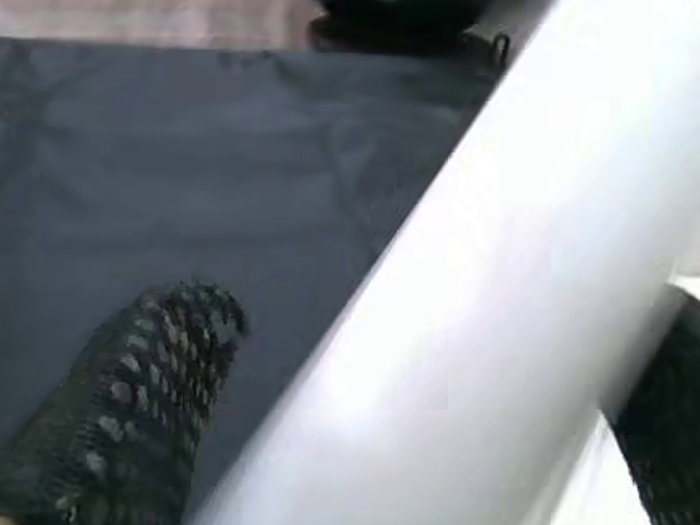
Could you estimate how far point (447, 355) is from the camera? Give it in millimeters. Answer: 78
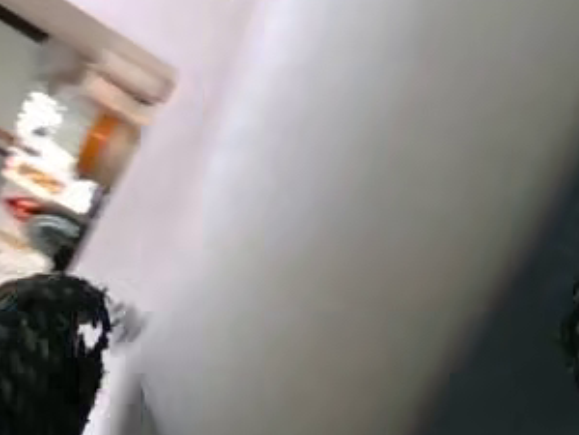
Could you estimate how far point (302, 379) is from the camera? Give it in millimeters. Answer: 79
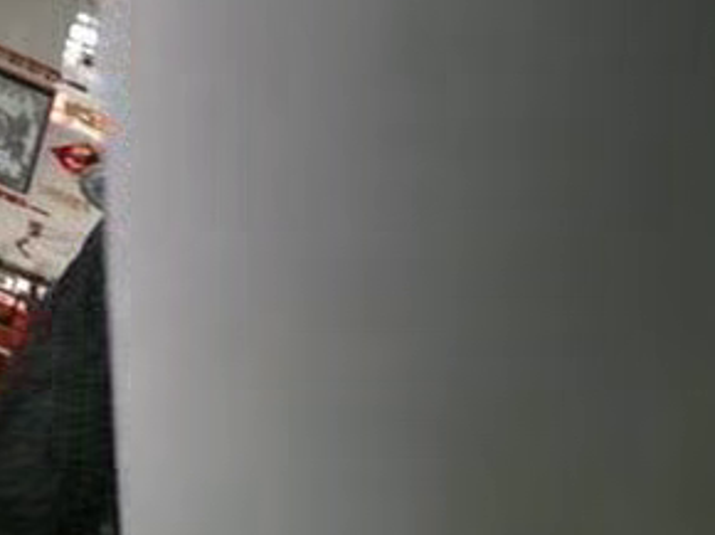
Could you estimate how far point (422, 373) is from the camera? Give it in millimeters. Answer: 55
